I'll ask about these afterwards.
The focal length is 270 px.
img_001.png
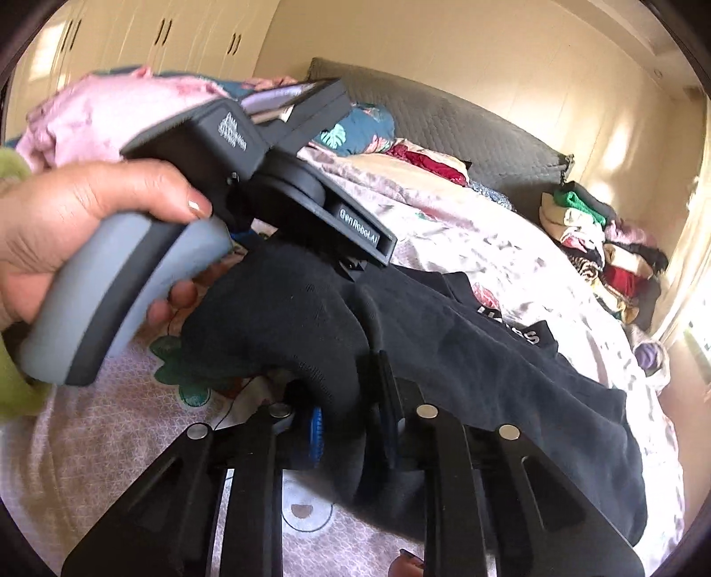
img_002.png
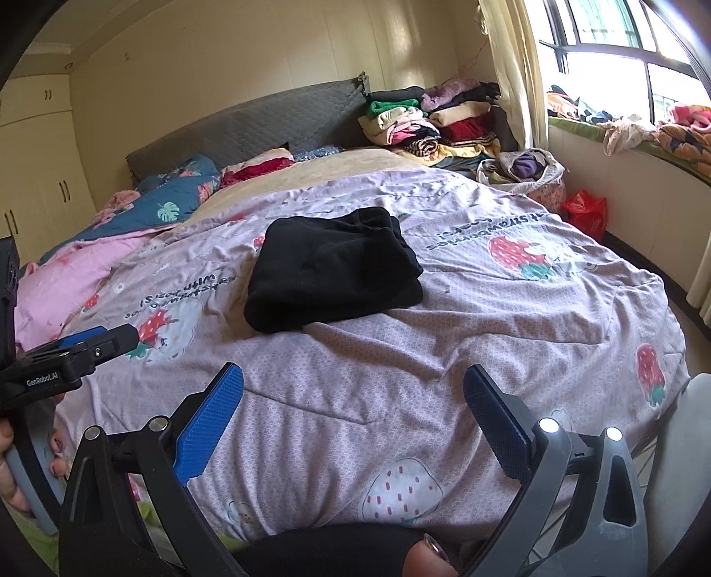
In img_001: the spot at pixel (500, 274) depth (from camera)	39.8 cm
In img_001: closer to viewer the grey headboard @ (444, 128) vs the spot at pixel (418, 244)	the spot at pixel (418, 244)
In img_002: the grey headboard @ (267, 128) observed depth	175.2 cm
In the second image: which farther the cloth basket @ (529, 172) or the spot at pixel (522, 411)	the cloth basket @ (529, 172)
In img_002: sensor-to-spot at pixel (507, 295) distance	27.3 cm
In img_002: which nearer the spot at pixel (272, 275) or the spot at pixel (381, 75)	the spot at pixel (272, 275)
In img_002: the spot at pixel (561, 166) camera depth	103.7 cm
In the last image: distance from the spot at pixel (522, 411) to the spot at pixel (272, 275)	26.6 cm
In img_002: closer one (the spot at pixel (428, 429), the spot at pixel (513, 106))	the spot at pixel (428, 429)
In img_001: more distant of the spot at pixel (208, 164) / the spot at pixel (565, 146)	the spot at pixel (565, 146)
